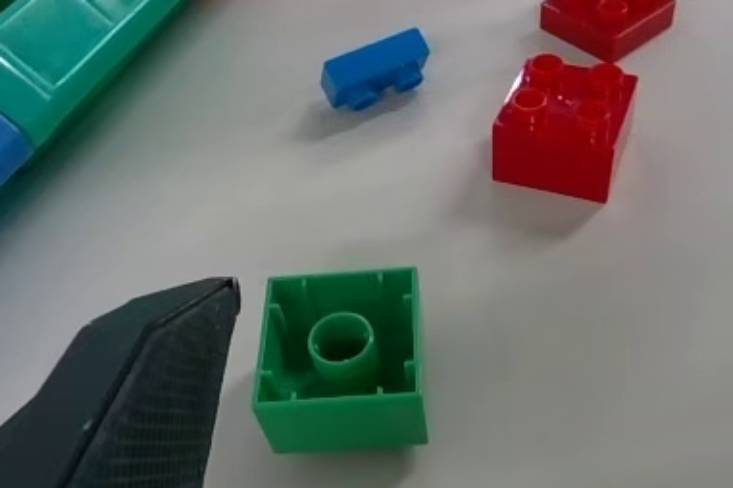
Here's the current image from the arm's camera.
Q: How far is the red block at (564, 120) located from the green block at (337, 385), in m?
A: About 0.089 meters
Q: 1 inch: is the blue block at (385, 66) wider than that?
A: No
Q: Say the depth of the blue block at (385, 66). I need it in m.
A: About 0.228 meters
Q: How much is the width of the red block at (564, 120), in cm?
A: About 3.3 centimeters
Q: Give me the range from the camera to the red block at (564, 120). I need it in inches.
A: About 7.6 inches
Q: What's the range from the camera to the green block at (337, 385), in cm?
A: About 15.3 centimeters
